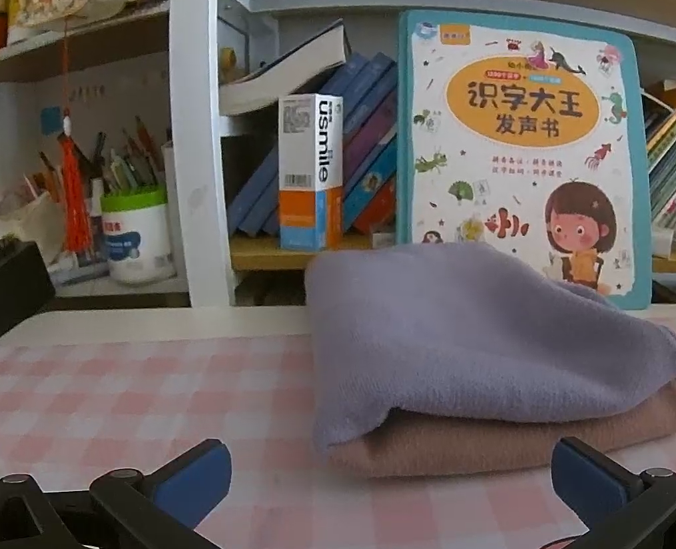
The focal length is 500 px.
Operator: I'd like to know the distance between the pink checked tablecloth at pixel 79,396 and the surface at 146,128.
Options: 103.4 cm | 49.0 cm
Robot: 49.0 cm
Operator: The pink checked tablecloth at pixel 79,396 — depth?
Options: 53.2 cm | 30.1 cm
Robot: 30.1 cm
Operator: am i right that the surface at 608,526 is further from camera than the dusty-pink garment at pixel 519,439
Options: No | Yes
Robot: No
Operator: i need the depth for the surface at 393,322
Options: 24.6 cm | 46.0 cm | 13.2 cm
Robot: 24.6 cm
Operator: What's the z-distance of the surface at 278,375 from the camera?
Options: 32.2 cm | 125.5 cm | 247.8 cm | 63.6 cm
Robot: 32.2 cm
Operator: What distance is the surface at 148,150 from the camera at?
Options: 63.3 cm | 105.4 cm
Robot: 63.3 cm
